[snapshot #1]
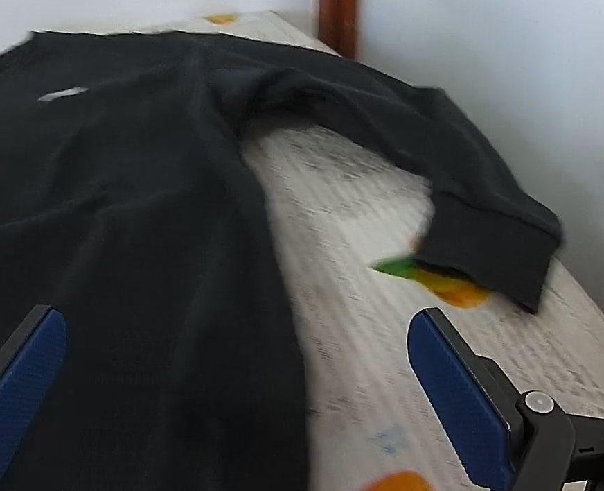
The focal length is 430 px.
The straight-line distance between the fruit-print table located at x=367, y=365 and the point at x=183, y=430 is 3.7 in.
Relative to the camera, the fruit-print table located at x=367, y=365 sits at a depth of 8.0 in.
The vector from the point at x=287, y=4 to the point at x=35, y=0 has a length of 14.7 in.
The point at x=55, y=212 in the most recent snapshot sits 8.9 in from the camera.
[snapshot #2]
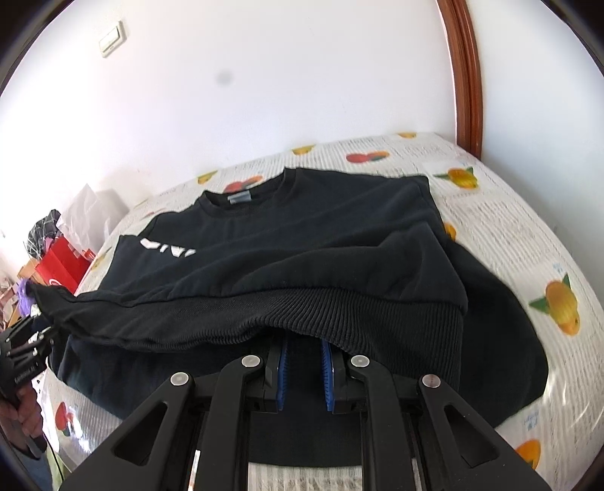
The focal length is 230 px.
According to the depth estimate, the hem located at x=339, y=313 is 4.0 in from the camera.
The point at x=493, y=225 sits 8.2 in from the camera.
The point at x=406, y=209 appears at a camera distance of 8.9 in.
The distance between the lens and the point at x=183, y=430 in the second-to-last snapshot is 6.0 in.
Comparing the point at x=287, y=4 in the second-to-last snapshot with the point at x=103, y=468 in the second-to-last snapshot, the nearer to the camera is the point at x=103, y=468 in the second-to-last snapshot.
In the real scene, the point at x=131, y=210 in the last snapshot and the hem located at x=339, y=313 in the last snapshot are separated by 28.3 in, point to point.
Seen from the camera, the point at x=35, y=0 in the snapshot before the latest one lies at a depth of 16.1 in.
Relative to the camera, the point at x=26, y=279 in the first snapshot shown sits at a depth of 7.4 in.
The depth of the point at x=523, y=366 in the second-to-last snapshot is 8.1 in.
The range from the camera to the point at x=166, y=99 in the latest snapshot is 15.0 in.
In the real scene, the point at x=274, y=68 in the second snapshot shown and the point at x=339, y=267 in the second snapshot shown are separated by 18.6 in, point to point.
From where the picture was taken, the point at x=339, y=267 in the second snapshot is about 5.4 in away.
